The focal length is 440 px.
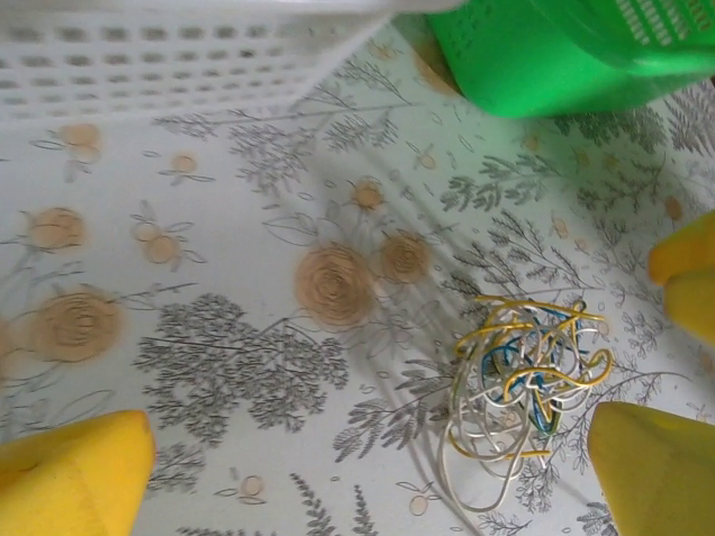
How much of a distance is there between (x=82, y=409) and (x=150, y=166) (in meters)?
0.102

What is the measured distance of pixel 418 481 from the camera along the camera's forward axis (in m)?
0.193

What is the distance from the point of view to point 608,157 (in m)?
0.323

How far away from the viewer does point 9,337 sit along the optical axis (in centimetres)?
15.5

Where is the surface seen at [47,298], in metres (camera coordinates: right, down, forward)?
(-0.115, 0.011, 0.163)

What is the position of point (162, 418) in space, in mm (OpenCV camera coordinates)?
(-73, 57, 164)

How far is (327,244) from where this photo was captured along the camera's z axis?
0.699ft

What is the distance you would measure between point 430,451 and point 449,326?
0.200 feet

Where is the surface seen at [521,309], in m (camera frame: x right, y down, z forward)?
(0.089, 0.023, 0.236)

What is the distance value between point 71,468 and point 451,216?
212mm

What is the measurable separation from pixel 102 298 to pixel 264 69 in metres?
0.110

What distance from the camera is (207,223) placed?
19.4 cm

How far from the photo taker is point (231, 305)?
0.187 m

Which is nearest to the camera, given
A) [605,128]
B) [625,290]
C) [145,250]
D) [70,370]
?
[70,370]

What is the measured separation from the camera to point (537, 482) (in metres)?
0.215

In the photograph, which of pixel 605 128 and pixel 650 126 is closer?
pixel 605 128

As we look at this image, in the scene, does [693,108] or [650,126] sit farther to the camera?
[693,108]

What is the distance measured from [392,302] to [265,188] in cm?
8.3

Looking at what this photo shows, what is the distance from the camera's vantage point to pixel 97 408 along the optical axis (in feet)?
0.517

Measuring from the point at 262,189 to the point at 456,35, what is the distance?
0.503 feet

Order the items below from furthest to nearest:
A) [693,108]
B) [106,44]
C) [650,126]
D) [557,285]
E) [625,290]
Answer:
[693,108] > [650,126] > [625,290] > [557,285] > [106,44]

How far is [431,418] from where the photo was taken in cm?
20.5
